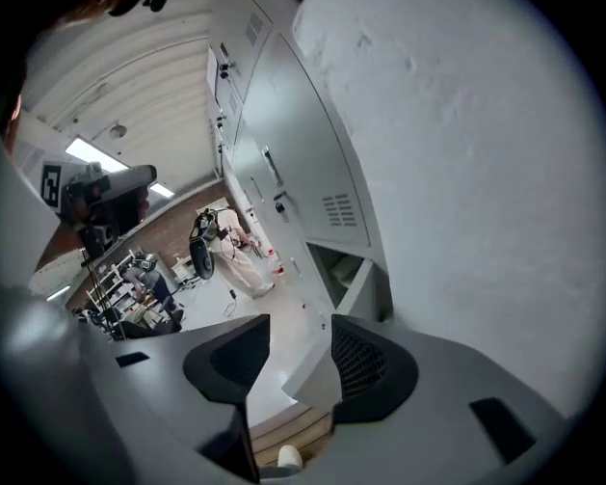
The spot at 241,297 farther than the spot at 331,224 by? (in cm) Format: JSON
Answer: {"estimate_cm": 179.7}
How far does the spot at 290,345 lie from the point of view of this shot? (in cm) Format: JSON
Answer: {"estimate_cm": 111.0}
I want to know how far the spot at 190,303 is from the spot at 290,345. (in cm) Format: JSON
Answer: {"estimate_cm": 282.8}
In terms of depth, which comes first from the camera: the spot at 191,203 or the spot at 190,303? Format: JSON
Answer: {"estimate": "spot at 190,303"}
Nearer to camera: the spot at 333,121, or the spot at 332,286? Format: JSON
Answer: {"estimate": "spot at 333,121"}
